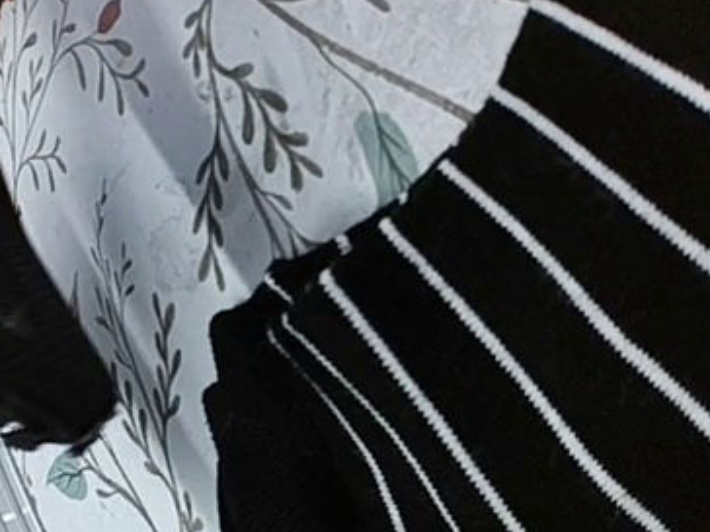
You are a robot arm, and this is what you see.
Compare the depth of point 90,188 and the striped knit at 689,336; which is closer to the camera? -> The striped knit at 689,336
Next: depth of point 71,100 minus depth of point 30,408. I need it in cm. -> Approximately 7.9 centimeters
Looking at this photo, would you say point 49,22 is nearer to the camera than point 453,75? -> No
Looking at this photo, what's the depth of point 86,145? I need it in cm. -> Approximately 14.6 centimeters
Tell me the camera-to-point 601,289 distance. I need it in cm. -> Approximately 6.1 centimeters
